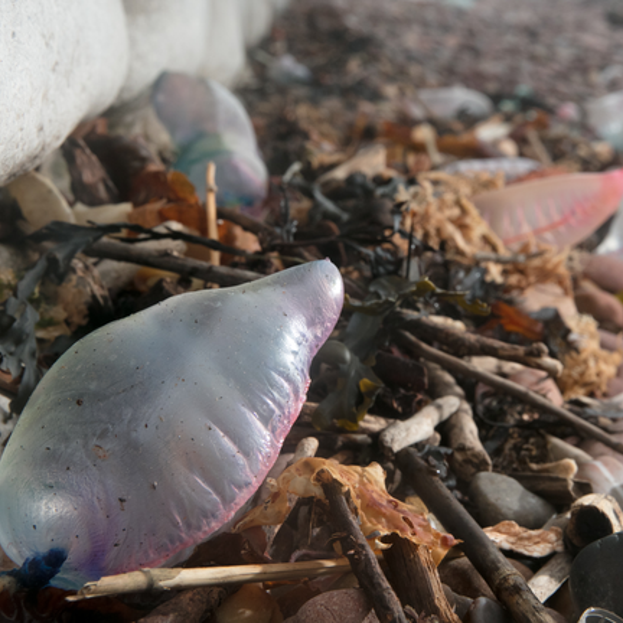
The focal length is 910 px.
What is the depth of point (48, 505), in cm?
27.5
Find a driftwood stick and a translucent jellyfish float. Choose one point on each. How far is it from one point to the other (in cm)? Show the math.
Driftwood stick: pixel (205, 579), depth ~ 29.7 cm
Translucent jellyfish float: pixel (162, 426), depth ~ 28.5 cm
Gap across the image ~ 5.2 cm
Depth gap = 29.7 - 28.5 = 1.2 cm
Distance = sqrt(gap across the image**2 + depth gap**2) = sqrt(5.2**2 + 1.2**2) = 5.3 cm
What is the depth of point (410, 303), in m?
0.42
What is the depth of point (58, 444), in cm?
28.1
